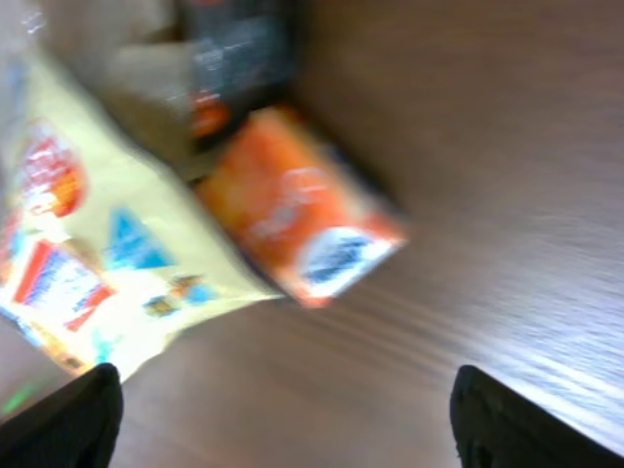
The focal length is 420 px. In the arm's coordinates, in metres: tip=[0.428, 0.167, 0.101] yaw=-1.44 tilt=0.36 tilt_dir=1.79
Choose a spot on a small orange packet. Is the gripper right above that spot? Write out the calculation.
Small orange packet: pixel (307, 222)
Spot straight below the gripper: (357, 234)
Gap right in the picture ≈ -0.020 m
Gap up in the picture ≈ 0.003 m
Picture right, in the arm's axes = (cos(yaw), sin(yaw)) = (cos(-1.44), sin(-1.44)) = (0.130, -0.991)
Picture up, in the arm's axes = (-sin(yaw), cos(yaw)) = (0.991, 0.130)
Move = gap right × picture right + gap up × picture up = -0.020 × (0.130, -0.991) + 0.003 × (0.991, 0.130) = (0.000, 0.020) m
Goal = tip + move = (0.428, 0.167) + (0.000, 0.020) = (0.428, 0.187) m
Length of the move = √(0.000² + 0.020²) = 0.02000 m
Lined up (within 0.02 m)? 0.02000 ≥ 0.02, so no
